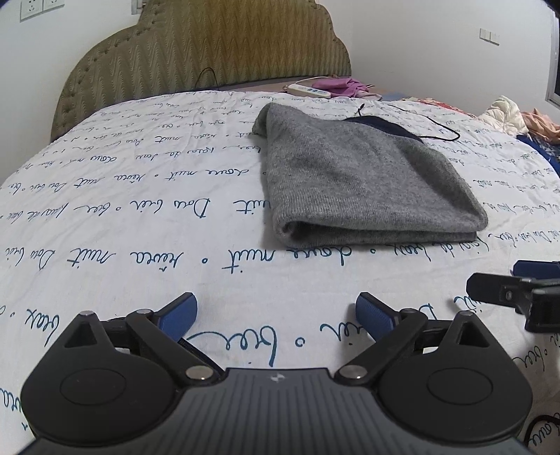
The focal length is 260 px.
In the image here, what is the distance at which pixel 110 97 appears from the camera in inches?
27.32

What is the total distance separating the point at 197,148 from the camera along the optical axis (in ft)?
1.105

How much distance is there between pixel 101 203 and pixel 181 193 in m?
0.090

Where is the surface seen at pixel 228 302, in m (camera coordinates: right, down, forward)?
(-0.028, 0.041, 0.148)

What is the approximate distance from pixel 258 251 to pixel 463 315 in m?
0.135

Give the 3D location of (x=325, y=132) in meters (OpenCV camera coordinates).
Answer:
(0.055, -0.111, 0.275)

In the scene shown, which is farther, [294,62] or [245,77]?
[294,62]

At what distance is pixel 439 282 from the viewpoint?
0.164m

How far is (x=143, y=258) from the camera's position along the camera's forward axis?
174 millimetres

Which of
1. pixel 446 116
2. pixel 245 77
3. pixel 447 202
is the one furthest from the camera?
pixel 245 77

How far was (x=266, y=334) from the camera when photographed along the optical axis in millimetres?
132

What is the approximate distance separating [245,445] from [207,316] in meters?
0.109

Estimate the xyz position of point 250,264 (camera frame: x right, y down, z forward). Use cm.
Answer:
(-1.7, 2.1, 17.2)

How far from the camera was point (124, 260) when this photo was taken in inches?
6.71

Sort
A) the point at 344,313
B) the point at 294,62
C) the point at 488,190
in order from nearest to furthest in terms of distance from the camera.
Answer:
1. the point at 344,313
2. the point at 488,190
3. the point at 294,62

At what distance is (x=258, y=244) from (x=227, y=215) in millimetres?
44

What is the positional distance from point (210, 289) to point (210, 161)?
19.5cm

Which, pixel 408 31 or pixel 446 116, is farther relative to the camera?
pixel 408 31

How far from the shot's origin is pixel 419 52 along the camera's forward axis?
4.757 ft

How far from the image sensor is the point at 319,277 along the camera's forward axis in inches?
6.56

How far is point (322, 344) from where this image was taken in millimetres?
128

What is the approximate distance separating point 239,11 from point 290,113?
1069 millimetres

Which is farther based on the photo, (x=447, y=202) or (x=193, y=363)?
(x=447, y=202)
